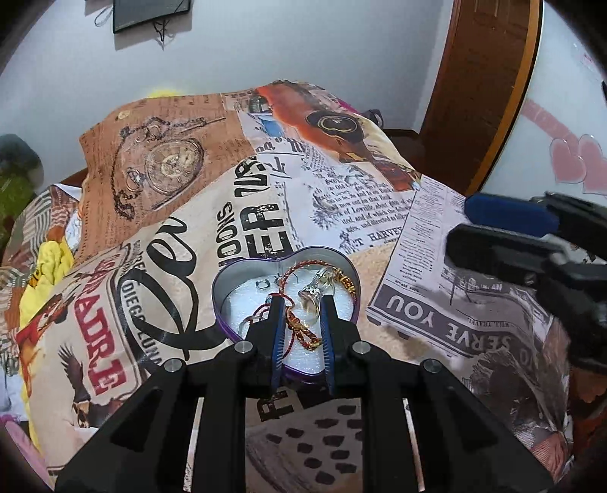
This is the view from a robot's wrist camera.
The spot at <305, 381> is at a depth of 4.3 in.
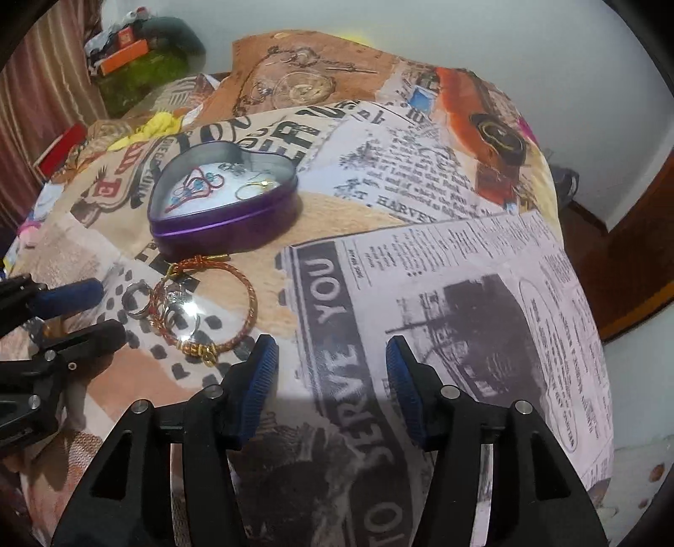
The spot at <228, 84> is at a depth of 17.6 in.
